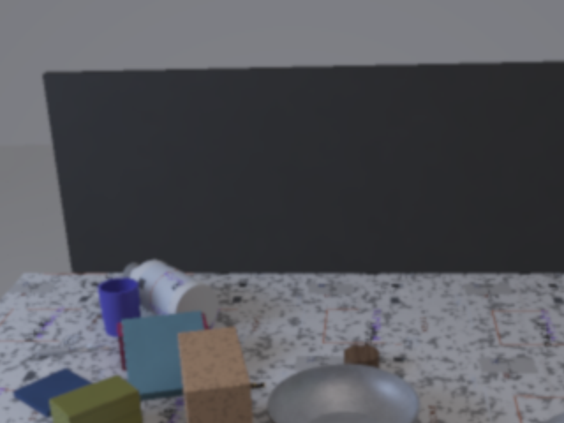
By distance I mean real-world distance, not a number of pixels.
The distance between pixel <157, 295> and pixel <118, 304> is 2.0 inches.
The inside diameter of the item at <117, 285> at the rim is 1.7 inches.
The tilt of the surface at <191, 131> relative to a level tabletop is 90°.
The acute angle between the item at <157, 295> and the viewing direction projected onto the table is 38°.
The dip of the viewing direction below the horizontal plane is 19°.
